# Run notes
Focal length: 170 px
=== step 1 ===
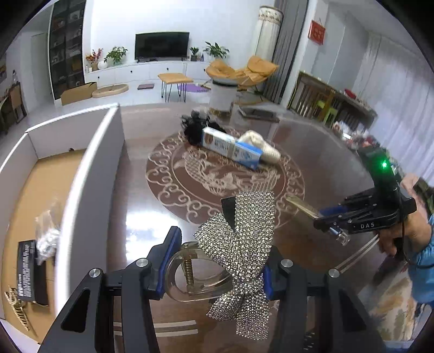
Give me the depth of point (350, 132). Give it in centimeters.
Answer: 82 cm
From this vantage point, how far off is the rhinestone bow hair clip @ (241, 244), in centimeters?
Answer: 9 cm
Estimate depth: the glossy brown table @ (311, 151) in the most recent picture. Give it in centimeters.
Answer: 49 cm
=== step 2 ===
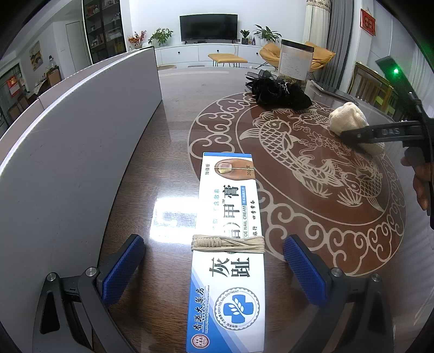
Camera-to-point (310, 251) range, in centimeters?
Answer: 8 cm
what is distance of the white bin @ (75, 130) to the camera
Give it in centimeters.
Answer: 8 cm
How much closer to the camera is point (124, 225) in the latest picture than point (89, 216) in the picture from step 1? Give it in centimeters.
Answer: 4 cm
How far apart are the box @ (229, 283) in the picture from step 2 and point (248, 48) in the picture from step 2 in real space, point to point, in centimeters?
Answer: 286 cm
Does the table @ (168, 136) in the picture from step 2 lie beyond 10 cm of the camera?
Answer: yes
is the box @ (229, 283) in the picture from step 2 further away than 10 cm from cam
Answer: no
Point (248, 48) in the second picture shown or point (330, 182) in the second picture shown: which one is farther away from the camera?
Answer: point (248, 48) in the second picture shown
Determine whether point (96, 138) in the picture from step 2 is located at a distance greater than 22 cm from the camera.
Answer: no
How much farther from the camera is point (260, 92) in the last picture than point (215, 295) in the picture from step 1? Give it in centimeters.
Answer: 13 cm
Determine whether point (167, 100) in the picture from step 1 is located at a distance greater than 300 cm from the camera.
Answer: no
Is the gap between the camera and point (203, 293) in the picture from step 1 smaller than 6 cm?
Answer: no
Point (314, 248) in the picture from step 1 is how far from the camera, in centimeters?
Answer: 26 cm
